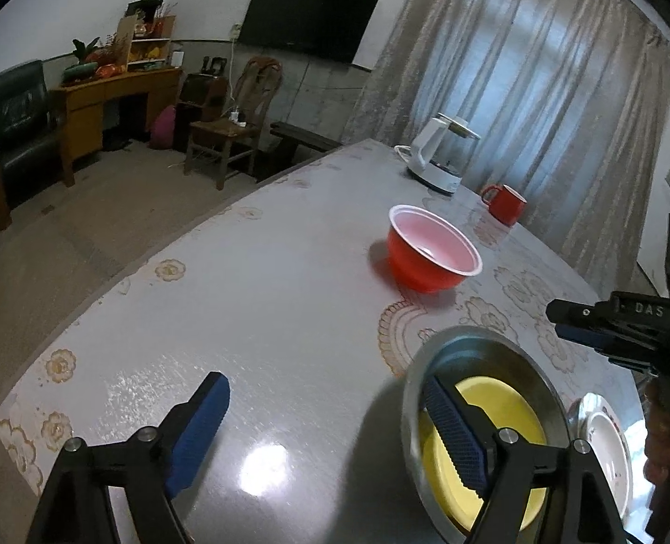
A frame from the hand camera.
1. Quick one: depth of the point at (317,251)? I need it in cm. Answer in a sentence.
Measured from the camera, the point at (317,251) is 29.5 cm away.
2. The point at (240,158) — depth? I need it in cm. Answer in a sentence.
In camera coordinates, the point at (240,158) has a depth of 207.3 cm.
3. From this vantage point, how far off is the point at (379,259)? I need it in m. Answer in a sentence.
The estimated depth of the point at (379,259) from the camera is 0.322 m.
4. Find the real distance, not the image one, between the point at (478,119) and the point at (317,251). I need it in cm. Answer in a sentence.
distance from the point at (478,119) to the point at (317,251) is roughly 173.5 cm
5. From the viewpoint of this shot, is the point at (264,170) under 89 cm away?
No
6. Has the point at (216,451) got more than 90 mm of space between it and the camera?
Yes
